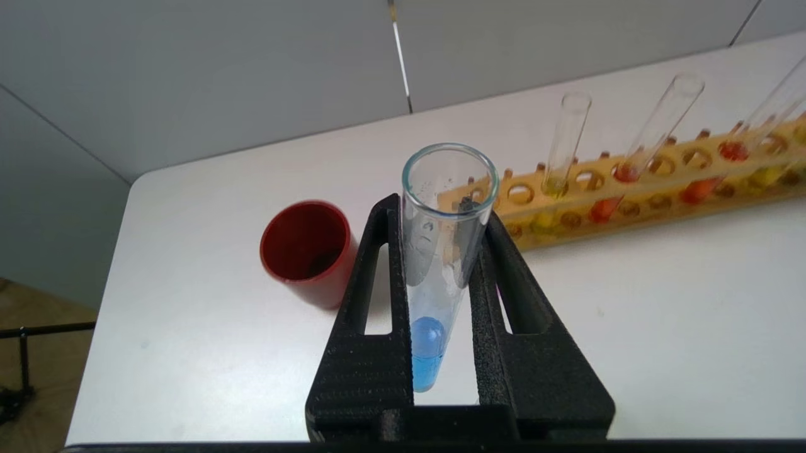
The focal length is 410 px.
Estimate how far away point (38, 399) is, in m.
1.266
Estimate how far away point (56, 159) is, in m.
0.516
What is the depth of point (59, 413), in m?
1.232
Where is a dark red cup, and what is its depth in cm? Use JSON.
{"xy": [309, 247], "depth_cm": 41.9}
